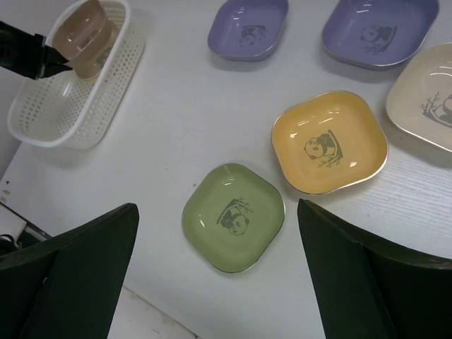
1. I'm curious how wide the green plate at (x=233, y=217) is. Answer in a sentence.
Side to side, the width of the green plate at (x=233, y=217) is about 5.4 inches.
2. Tell me how far into the scene the cream-white plastic bin at (x=61, y=109) sits, measured from the camera. Answer in a sentence.
The cream-white plastic bin at (x=61, y=109) sits 26.7 inches from the camera.
